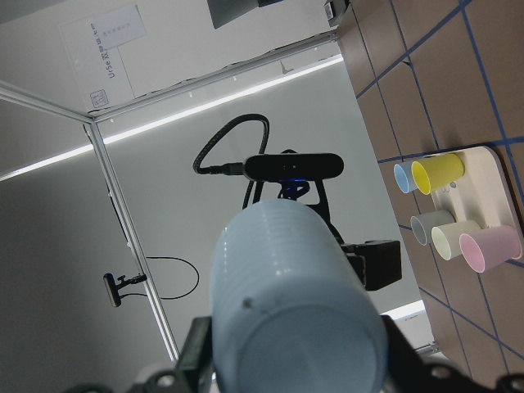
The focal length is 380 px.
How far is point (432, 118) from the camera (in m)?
0.861
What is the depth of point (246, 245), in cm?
16.1
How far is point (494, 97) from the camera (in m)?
0.631
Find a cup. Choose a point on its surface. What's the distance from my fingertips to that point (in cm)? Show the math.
Where the fingertips would meet: at (291, 333), depth ≈ 16.0 cm
Cup: at (488, 247), depth ≈ 67.8 cm
Forward = object depth - fingertip depth = 67.8 - 16.0 = 51.8 cm
Right of the fingertips ≈ 38.9 cm
Down from the fingertips ≈ 3.4 cm
Distance = sqrt(forward^2 + right^2 + down^2) = sqrt(51.8^2 + 38.9^2 + 3.4^2) = 64.9 cm
